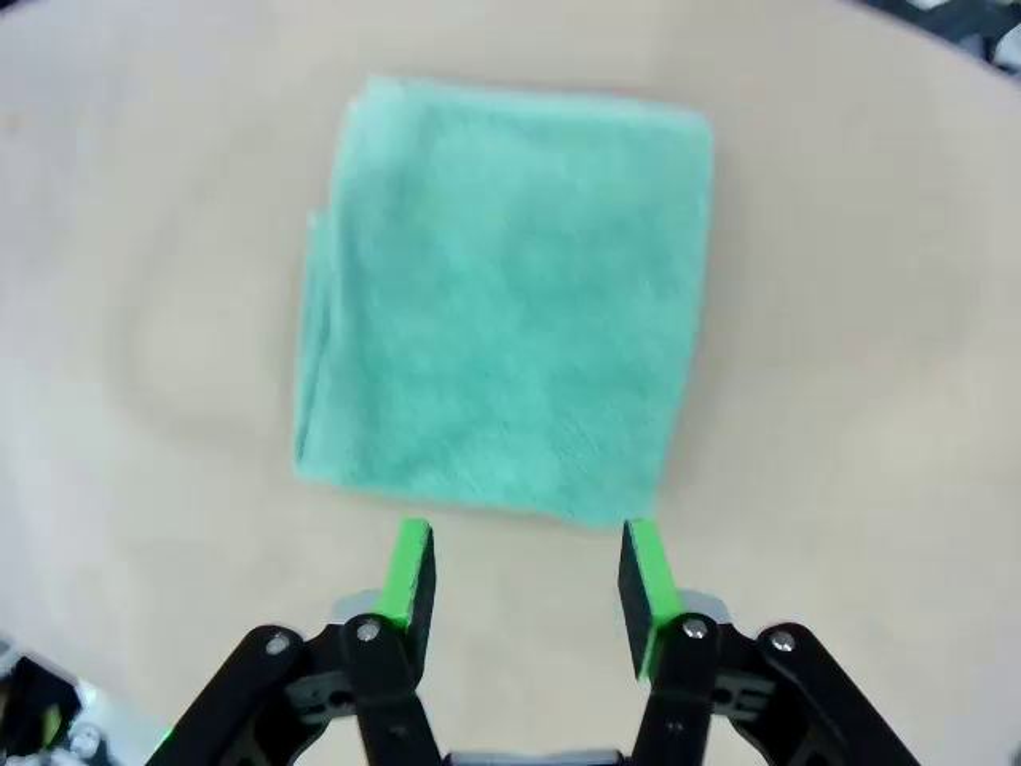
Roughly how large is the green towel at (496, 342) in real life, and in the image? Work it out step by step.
Actual size ≈ 19.0 cm
Endpoints: (476, 503), (527, 95)
Size in the image = √((527 − 476)² + (503 − 95)²) = 411 px
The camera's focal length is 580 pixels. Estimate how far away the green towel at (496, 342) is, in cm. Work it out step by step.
Distance = focal length × actual size ÷ size in the image = 580 × 19.0 ÷ 411 = 26.8 cm
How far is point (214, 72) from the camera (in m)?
0.247
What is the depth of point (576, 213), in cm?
24.2
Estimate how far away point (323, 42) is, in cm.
23.9
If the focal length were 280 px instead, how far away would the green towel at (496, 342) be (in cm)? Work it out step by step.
Distance = focal length × actual size ÷ size in the image = 280 × 19.0 ÷ 411 = 12.9 cm
